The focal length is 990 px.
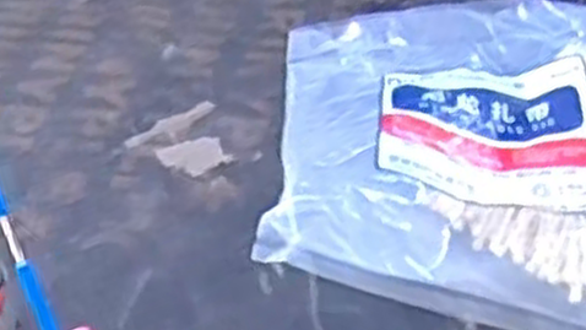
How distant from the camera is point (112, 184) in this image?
559 millimetres

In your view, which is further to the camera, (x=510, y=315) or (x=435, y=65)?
(x=435, y=65)

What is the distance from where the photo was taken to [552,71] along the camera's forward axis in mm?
551

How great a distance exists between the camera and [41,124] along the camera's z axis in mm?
598

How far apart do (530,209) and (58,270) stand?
23.9cm

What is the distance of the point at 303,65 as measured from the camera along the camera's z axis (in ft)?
1.99

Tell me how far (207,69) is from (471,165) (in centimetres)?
19.7

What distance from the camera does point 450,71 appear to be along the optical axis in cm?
55.8

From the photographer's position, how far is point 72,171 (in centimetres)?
56.6

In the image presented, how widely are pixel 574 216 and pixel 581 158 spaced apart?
0.03 metres

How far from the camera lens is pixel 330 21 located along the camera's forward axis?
63.3cm

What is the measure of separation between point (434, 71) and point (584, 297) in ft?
0.55

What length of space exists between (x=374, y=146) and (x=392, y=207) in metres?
0.04

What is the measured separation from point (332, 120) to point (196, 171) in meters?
0.09

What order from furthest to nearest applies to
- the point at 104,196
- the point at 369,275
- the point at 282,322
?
the point at 104,196 > the point at 282,322 > the point at 369,275

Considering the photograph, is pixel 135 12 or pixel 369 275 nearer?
pixel 369 275

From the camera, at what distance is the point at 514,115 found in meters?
0.54

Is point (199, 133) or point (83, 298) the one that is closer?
point (83, 298)

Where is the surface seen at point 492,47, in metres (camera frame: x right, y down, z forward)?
(0.119, -0.070, 0.583)

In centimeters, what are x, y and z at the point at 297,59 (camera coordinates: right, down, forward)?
(0.3, -6.6, 61.3)

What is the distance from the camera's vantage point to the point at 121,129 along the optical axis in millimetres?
590

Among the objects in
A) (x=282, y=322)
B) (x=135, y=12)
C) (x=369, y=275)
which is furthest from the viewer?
(x=135, y=12)

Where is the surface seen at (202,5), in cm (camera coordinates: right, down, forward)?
(-6.0, -10.7, 66.5)
